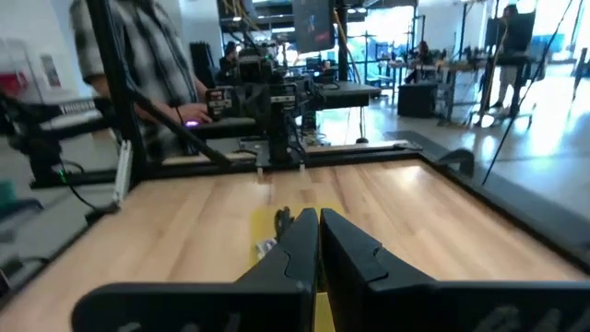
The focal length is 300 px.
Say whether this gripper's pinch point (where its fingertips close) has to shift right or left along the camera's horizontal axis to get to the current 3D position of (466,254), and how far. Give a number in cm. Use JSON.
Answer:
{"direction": "right", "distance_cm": 23.1}

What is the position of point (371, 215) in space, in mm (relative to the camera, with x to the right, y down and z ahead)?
(142, 83, 528)

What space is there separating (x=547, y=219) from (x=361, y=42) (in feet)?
14.779

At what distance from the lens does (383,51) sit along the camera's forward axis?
5.541 metres

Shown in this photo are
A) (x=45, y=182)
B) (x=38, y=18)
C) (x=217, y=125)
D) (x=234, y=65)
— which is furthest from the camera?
(x=38, y=18)

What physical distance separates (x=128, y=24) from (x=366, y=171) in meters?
0.998

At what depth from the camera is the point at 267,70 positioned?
58.8 cm

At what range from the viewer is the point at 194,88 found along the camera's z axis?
4.516ft

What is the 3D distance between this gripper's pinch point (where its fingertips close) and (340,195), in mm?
512

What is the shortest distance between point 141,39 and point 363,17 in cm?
529.2

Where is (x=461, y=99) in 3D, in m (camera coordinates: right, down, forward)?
(2.922, -1.192, 5.088)

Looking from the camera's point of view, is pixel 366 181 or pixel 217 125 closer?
pixel 366 181

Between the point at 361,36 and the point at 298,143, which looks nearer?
the point at 298,143

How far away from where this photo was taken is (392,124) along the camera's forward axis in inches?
195.37

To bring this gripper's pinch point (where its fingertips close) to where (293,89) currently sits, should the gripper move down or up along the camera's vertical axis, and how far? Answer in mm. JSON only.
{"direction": "up", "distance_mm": 176}

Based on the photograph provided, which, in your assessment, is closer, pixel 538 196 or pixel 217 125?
pixel 217 125

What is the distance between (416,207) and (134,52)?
3.567 ft

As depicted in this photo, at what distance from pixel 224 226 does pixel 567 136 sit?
4.956 m

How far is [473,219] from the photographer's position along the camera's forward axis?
0.495 m

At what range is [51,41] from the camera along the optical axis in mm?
4686

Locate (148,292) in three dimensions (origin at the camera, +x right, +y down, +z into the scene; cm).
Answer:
(-1.6, 1.4, 3.4)

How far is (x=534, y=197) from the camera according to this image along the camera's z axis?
7.732 ft

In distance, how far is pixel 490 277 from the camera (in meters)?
0.367

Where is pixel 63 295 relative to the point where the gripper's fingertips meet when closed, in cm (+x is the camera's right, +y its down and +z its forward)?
(-30.5, 14.5, 26.9)

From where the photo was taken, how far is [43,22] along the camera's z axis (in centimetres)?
458.2

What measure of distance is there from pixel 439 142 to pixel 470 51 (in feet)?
7.487

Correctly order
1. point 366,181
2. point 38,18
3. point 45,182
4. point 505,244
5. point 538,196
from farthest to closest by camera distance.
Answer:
point 38,18 > point 538,196 > point 45,182 > point 366,181 > point 505,244
